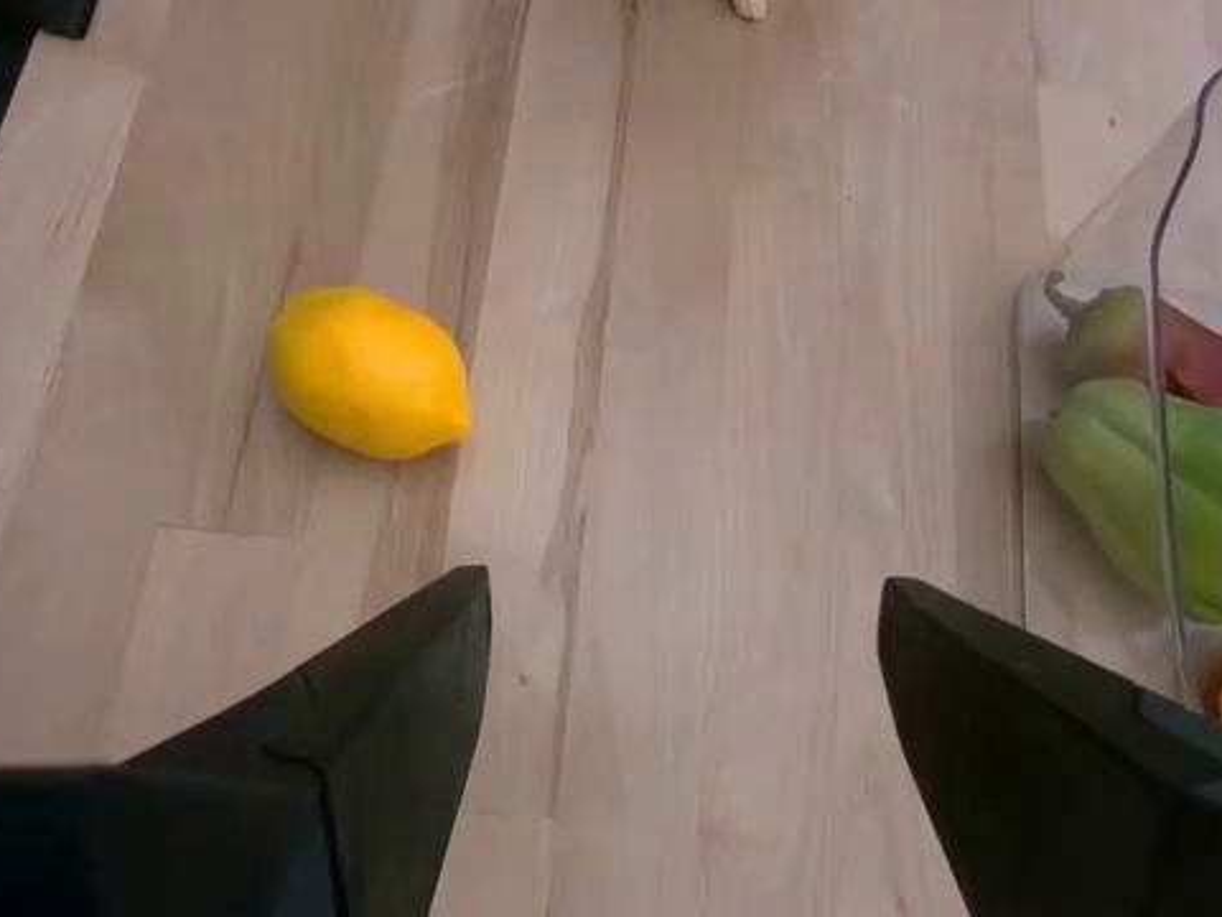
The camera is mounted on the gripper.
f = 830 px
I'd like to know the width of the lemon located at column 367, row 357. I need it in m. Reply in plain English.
It measures about 0.058 m.

